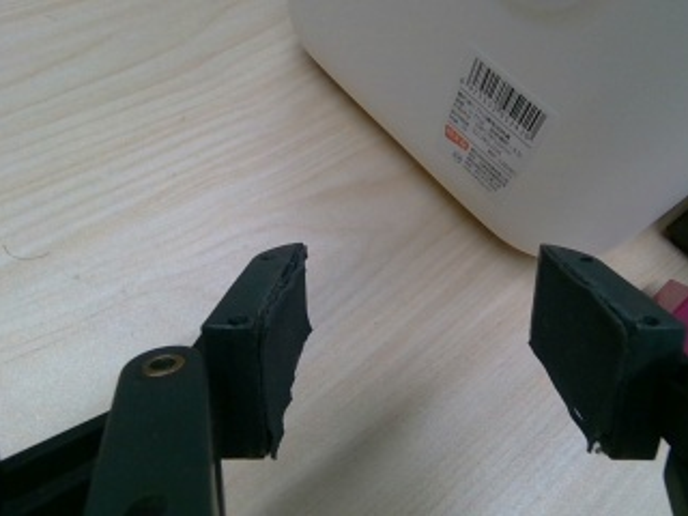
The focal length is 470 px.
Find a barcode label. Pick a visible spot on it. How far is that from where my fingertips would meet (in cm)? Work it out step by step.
Where the fingertips would meet: at (422, 289), depth ≈ 11.4 cm
Barcode label: at (489, 84), depth ≈ 12.1 cm
Ahead = object depth - fingertip depth = 12.1 - 11.4 = 0.7 cm
Right of the fingertips ≈ 1.8 cm
Down from the fingertips ≈ -5.3 cm
Total distance = √(ahead² + right² + down²) = √(0.7² + 1.8² + (-5.3)²) = 5.6 cm
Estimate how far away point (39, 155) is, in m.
0.164
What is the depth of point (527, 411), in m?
0.142
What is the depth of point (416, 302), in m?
0.155
